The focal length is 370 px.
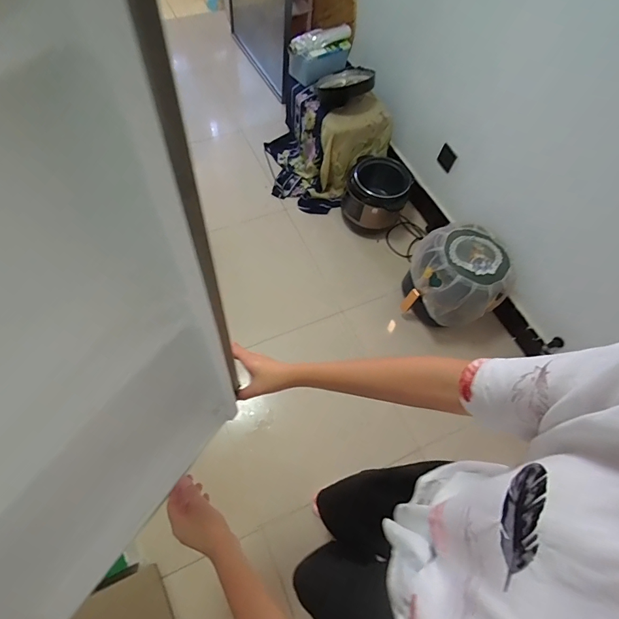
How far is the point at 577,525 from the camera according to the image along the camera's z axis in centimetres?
22.0

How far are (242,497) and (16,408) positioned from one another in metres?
0.944

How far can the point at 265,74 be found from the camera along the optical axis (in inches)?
84.46

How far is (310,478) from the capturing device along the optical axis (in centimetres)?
127.4

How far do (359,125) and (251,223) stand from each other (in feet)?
2.021

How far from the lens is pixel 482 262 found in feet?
4.211

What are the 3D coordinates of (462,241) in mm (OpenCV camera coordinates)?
(528, -234, 1331)

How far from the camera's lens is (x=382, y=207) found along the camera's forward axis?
1.539m

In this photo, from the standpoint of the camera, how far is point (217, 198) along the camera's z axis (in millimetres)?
1640

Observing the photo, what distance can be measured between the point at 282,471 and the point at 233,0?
2438 mm

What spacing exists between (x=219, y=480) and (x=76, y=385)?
0.873 meters

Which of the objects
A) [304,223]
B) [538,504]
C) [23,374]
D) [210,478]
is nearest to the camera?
[538,504]

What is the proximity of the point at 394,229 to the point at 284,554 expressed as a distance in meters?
1.358

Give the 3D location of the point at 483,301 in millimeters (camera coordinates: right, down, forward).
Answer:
(582, -25, 1286)

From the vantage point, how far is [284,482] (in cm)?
127.2

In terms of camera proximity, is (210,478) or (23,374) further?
(210,478)

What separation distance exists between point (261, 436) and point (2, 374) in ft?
3.103

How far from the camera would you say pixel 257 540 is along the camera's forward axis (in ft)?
3.890

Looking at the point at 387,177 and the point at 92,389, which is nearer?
the point at 92,389

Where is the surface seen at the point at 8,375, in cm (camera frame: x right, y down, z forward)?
(-39.0, 8.6, 46.5)

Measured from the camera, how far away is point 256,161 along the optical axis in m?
1.815

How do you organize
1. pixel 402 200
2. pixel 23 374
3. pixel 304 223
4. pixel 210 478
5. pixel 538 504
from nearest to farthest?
pixel 538 504, pixel 23 374, pixel 210 478, pixel 402 200, pixel 304 223
